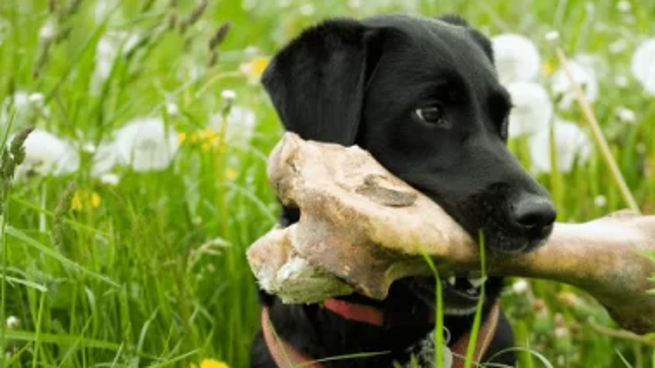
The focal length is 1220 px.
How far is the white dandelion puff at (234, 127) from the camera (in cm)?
409.8
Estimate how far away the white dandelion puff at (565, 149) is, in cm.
389.3
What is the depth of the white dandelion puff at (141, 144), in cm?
353.7
